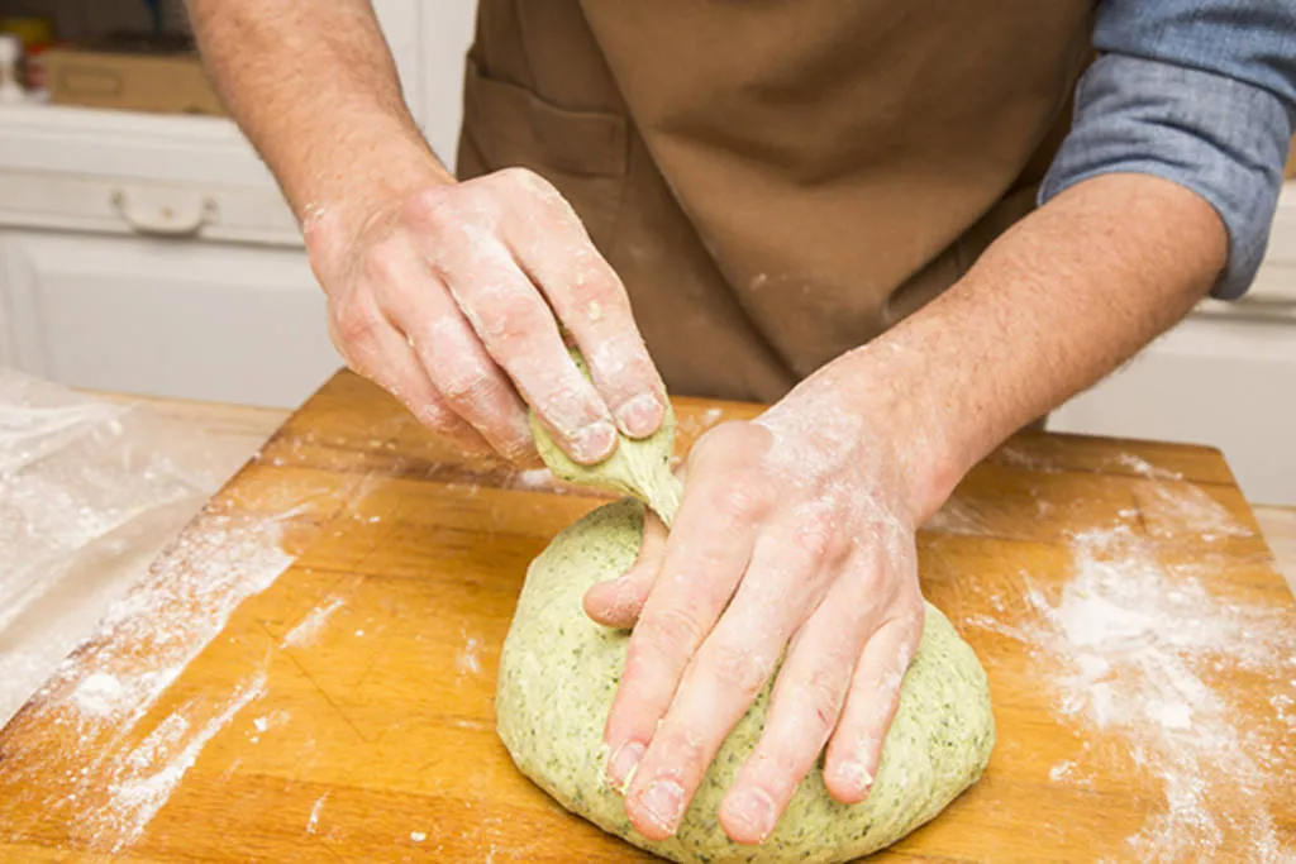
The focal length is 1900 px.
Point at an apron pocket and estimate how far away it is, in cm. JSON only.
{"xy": [547, 147], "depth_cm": 115.3}
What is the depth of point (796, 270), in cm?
108.4
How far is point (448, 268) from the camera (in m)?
0.829
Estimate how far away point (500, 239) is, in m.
0.826
